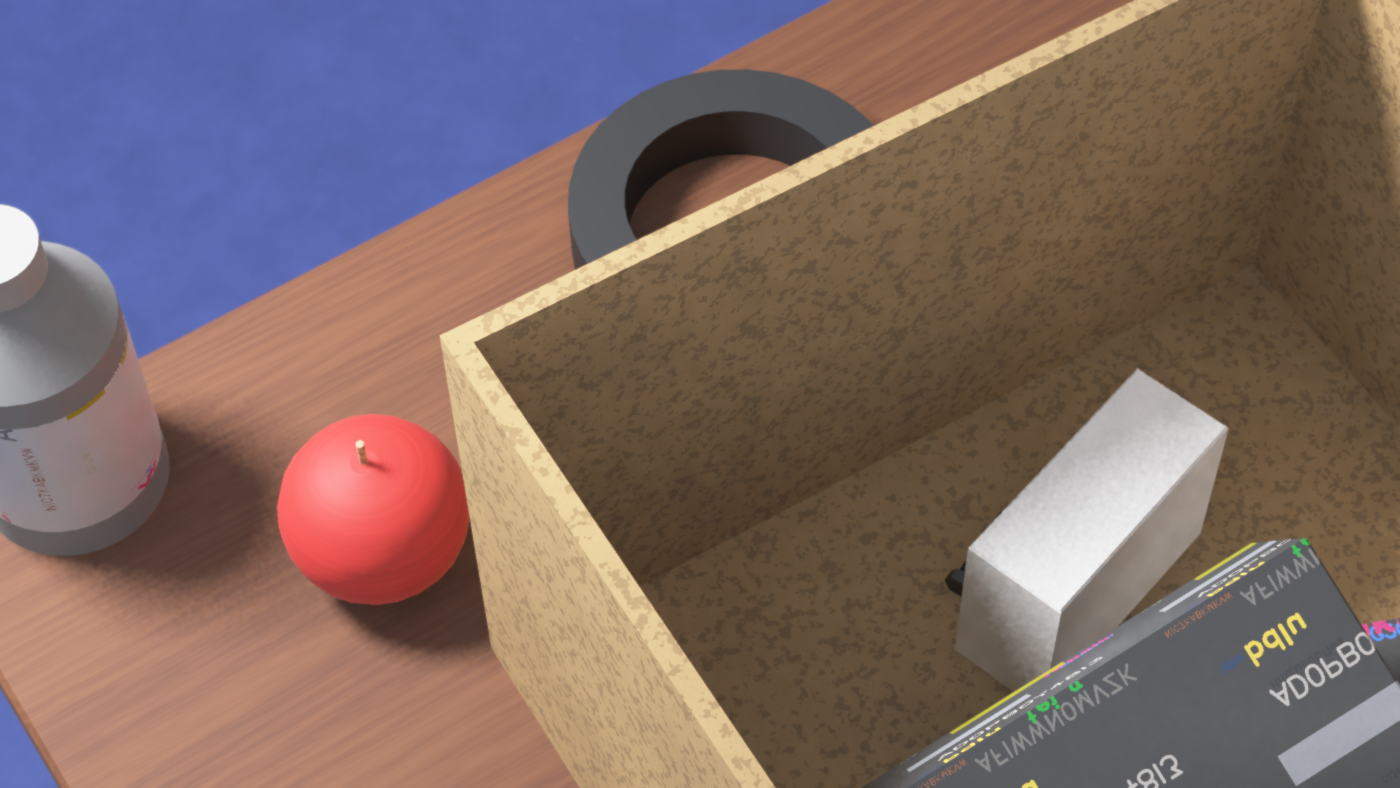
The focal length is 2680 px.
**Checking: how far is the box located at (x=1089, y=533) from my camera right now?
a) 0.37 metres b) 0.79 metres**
b

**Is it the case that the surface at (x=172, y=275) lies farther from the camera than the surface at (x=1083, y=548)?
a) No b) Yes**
b

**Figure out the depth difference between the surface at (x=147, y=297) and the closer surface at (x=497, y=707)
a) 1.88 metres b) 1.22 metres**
b

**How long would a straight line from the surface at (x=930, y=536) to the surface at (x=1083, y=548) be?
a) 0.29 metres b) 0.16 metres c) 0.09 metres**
c

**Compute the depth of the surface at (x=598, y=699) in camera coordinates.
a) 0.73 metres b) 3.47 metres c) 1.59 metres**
a

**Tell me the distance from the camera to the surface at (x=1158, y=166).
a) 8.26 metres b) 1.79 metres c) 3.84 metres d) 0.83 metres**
d

